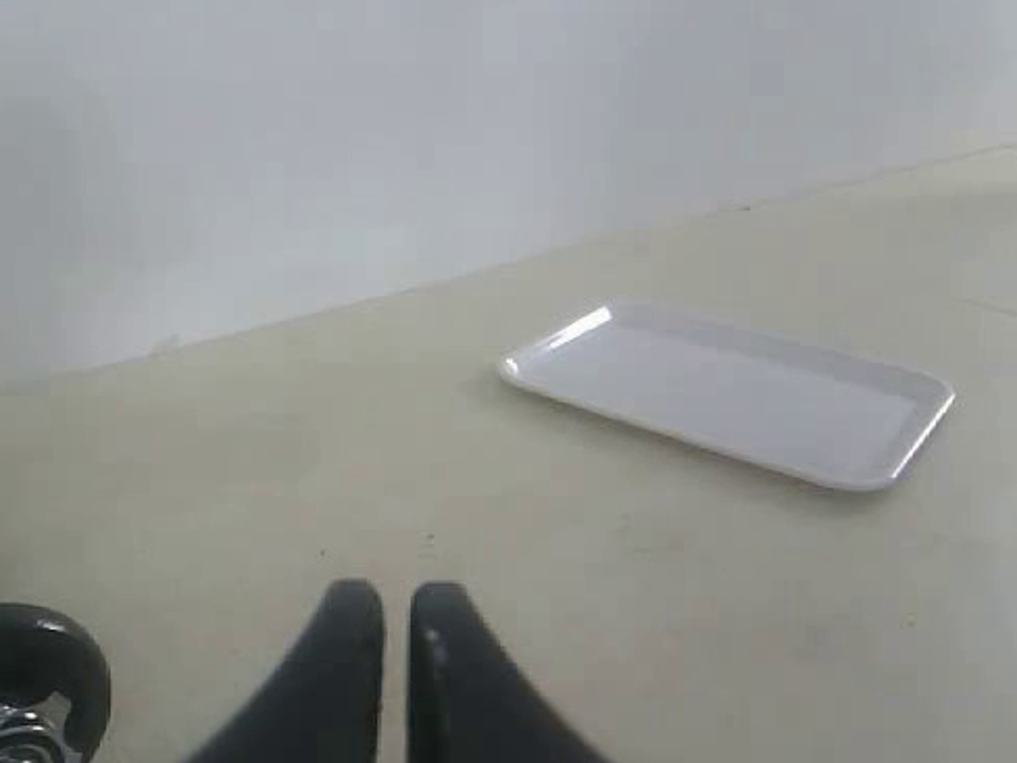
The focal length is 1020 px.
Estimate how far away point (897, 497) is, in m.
0.505
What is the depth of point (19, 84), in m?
0.516
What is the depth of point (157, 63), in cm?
55.7
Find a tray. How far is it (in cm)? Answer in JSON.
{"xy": [732, 390], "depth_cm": 61.1}
